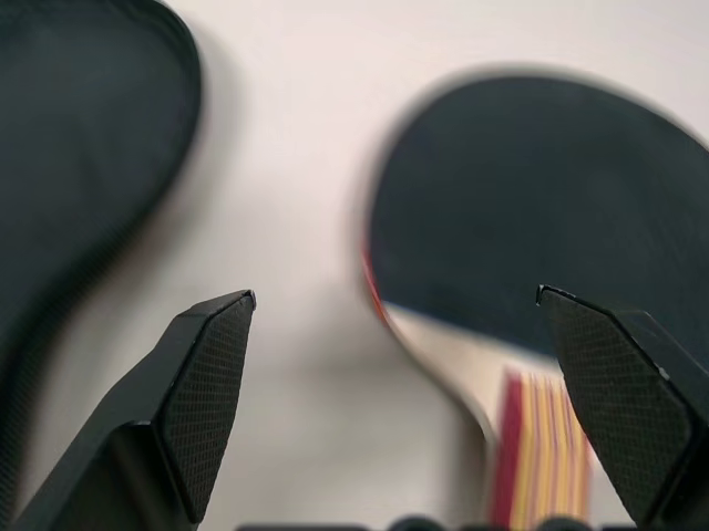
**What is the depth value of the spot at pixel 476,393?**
15.0 centimeters, roughly.

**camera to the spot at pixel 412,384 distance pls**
About 15.3 centimeters.

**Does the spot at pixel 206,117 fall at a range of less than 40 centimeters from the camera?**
Yes

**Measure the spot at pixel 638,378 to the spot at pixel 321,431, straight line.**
roughly 9.8 centimeters

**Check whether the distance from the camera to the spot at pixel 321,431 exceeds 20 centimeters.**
No

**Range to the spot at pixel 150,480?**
6.1 centimeters.

